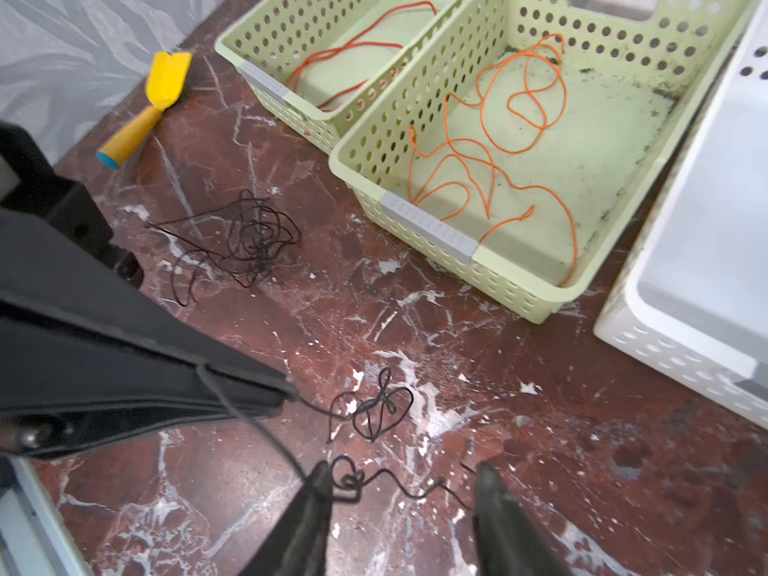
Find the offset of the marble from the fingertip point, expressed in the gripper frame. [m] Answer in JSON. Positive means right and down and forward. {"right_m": 0.171, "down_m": 0.117, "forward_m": 0.076}
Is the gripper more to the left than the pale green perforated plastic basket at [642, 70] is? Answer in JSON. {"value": true}
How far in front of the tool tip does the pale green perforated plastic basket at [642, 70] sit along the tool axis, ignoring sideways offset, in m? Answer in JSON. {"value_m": 0.314}
